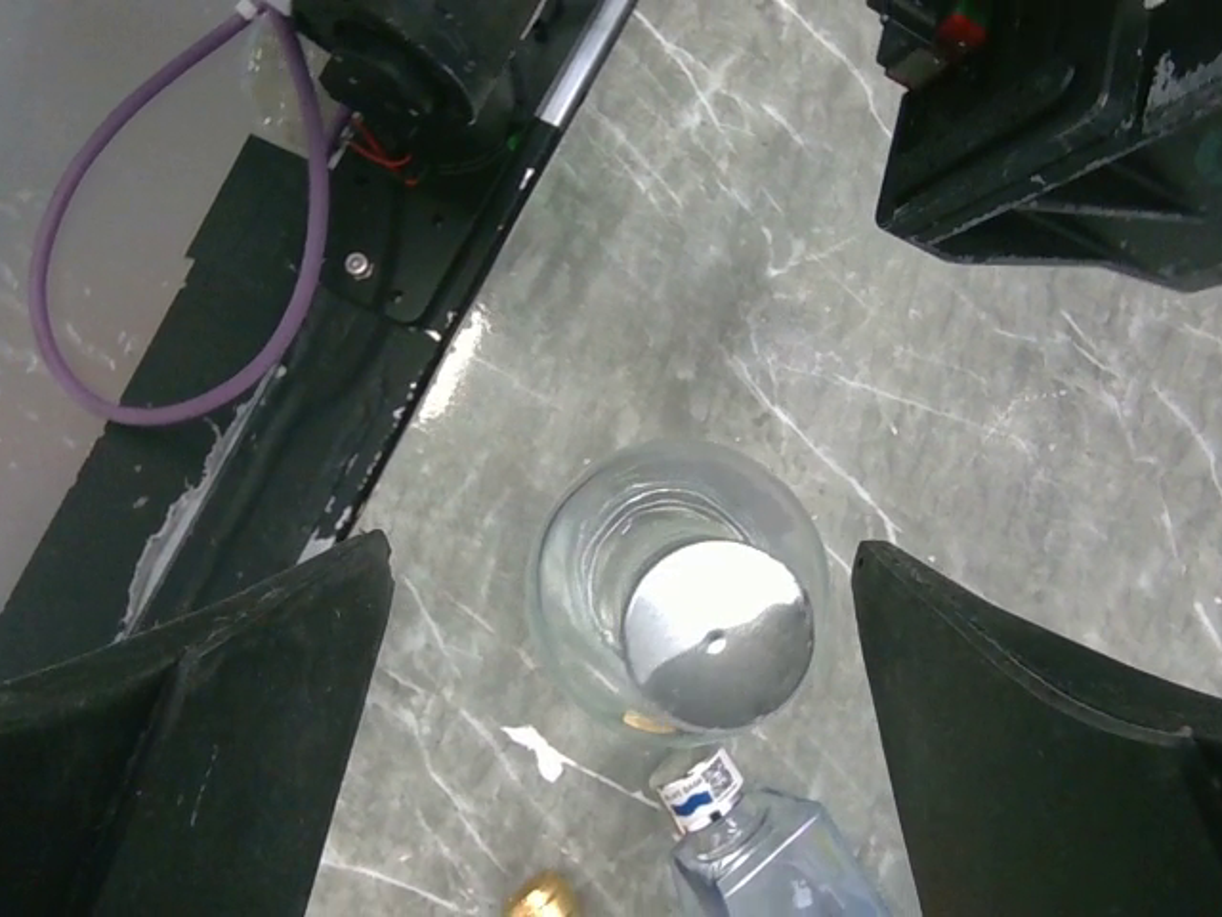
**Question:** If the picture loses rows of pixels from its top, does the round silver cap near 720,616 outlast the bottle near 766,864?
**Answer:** No.

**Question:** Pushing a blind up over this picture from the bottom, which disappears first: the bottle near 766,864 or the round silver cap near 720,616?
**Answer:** The bottle.

